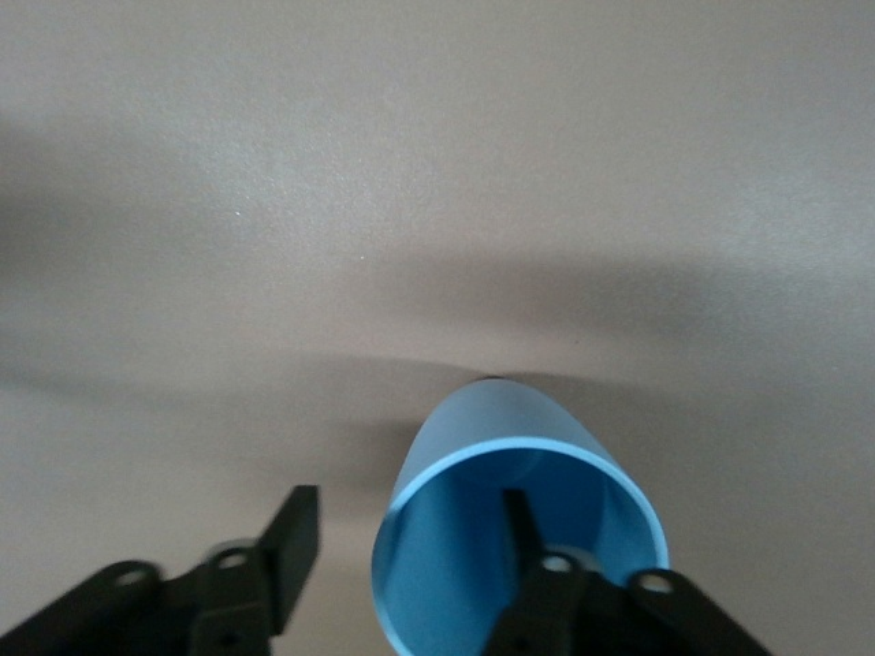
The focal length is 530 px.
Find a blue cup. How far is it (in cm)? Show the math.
Position in the image: (496, 436)
Endpoints: (372, 565), (609, 456)
Apparent span = sqrt((609 - 372)^2 + (565 - 456)^2) = 261 px
Actual span: about 6.8 cm
Distance = focal length * actual span / apparent span = 530 * 6.8 / 261 = 13.8 cm
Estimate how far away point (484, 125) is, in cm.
21.8
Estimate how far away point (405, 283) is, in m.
0.23
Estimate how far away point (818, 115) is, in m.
0.21
